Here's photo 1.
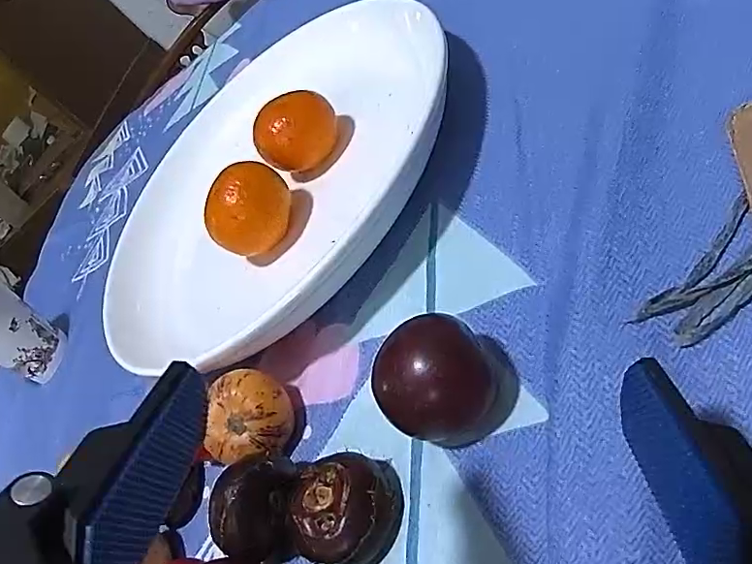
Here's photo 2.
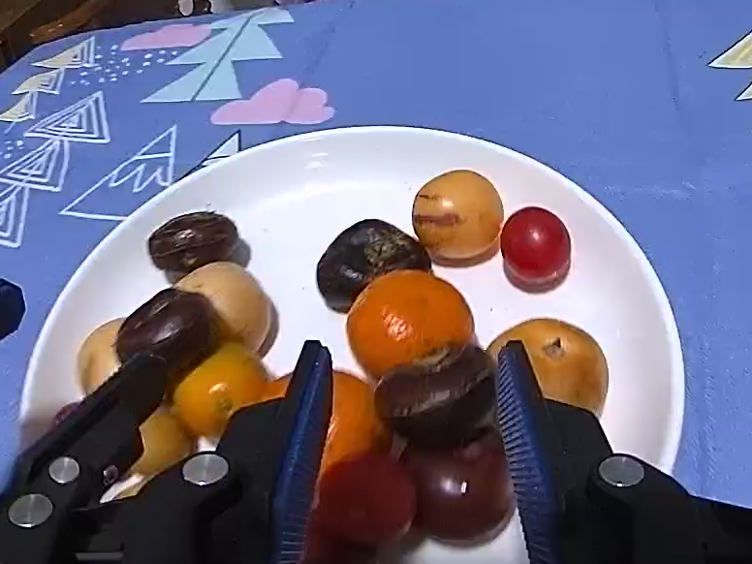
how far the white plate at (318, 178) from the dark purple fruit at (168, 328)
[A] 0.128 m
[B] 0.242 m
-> A
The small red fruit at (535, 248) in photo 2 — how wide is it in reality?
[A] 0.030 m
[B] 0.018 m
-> A
